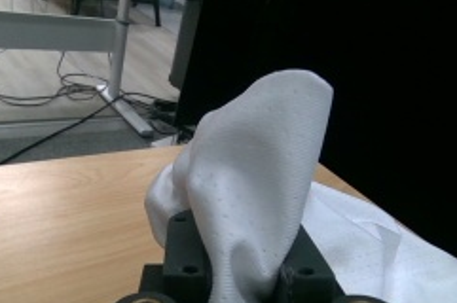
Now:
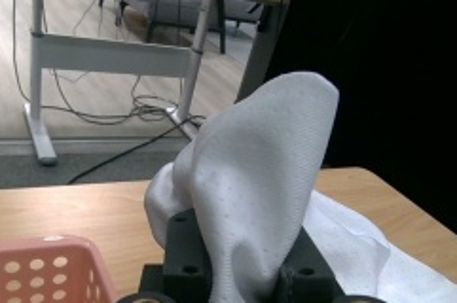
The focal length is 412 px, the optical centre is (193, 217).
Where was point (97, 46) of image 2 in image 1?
[10, 19]
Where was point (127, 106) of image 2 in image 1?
[54, 86]
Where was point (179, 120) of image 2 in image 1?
[110, 97]
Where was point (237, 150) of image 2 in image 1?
moved
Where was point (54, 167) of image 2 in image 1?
out of view
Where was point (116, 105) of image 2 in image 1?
[42, 85]
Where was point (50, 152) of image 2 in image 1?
out of view
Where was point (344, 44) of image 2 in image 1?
[270, 8]
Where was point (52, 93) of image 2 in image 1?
out of view
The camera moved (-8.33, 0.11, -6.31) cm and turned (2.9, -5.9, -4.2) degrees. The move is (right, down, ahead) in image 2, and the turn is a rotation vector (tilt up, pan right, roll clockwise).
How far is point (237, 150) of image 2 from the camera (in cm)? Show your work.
Same point in image 1: it moved, so can't triangulate
Estimated depth ≈ 9.1 cm
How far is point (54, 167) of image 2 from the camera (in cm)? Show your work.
Same point in image 1: out of view, so can't triangulate
Estimated depth ≈ 161.6 cm
